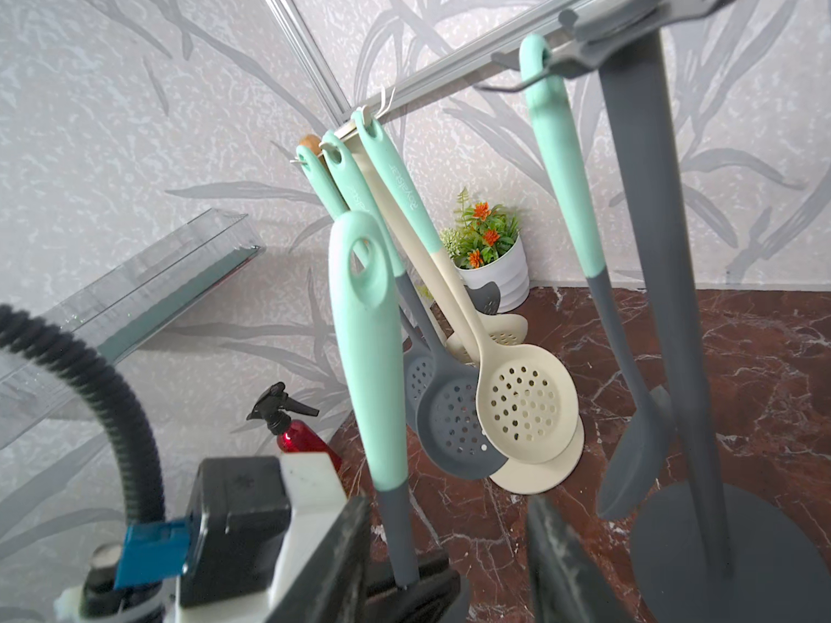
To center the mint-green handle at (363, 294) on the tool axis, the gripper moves 2.4 cm left and 4.1 cm up.
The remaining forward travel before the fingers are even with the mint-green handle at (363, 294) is 3.4 cm.
